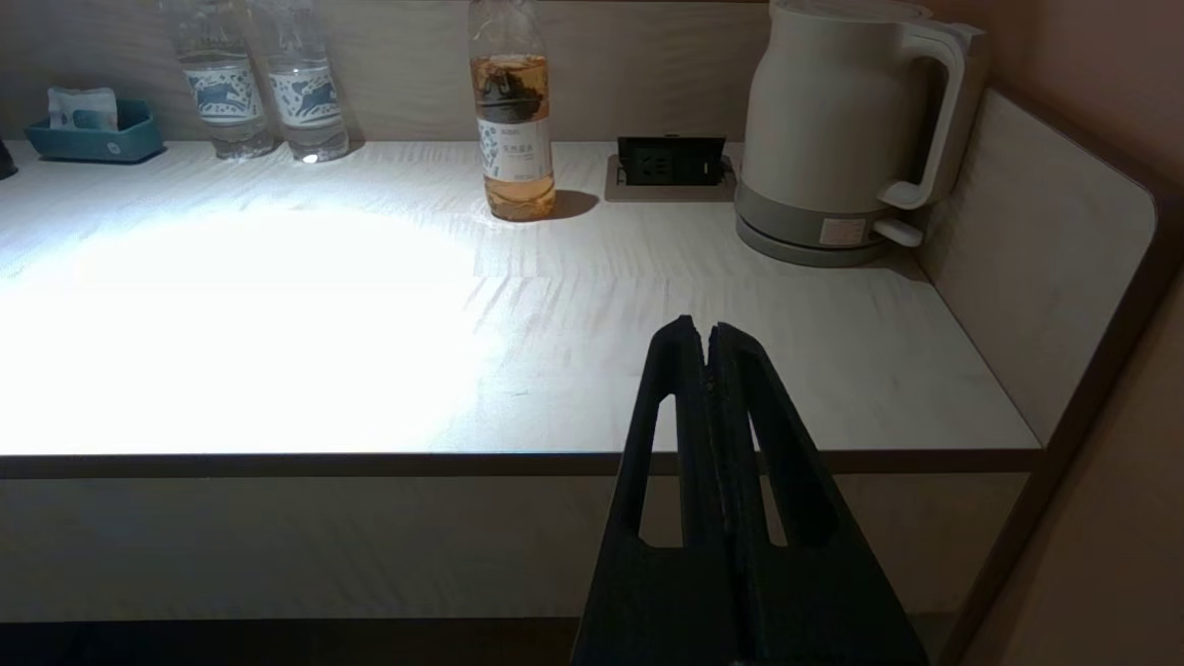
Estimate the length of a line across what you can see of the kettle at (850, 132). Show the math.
Actual size ≈ 16.8 cm
Opposite edges: (749, 108), (961, 159)
Size in the image = sqrt((961 - 749)^2 + (159 - 108)^2) = 218 px
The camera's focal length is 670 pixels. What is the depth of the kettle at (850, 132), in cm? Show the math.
Depth = focal length * actual size / size in the image = 670 * 16.8 / 218 = 51.6 cm
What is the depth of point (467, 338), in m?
0.47
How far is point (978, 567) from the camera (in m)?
0.47
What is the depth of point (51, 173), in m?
0.70
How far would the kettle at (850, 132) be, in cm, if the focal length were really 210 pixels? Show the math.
Depth = focal length * actual size / size in the image = 210 * 16.8 / 218 = 16.2 cm
